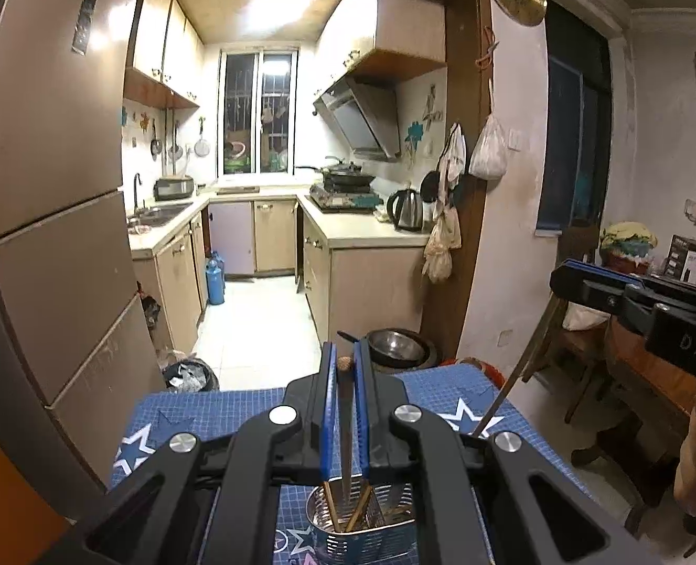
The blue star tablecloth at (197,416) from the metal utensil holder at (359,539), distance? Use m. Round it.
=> 0.4 meters or so.
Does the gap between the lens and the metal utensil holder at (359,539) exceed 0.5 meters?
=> nope
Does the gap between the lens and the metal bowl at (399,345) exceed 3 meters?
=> nope
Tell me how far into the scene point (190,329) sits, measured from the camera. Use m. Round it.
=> 1.8 meters from the camera.
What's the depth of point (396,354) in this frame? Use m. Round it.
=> 1.6 meters from the camera.
